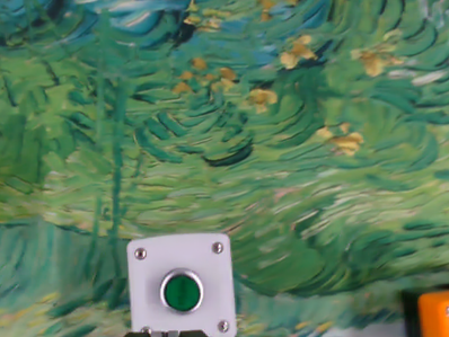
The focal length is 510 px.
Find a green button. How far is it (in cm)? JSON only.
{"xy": [183, 293], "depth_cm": 33.3}
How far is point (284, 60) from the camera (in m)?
0.422
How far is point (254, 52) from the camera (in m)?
0.421
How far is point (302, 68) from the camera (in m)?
0.422
